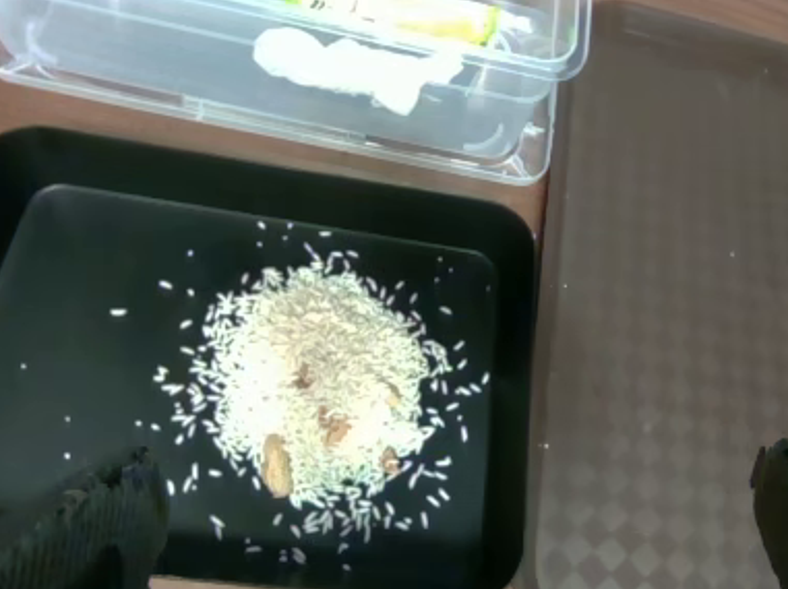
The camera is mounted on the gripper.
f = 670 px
end effector to the white crumpled scrap near (338, 65) axial (cm)	27.1
required lateral move for the white crumpled scrap near (338, 65)	left
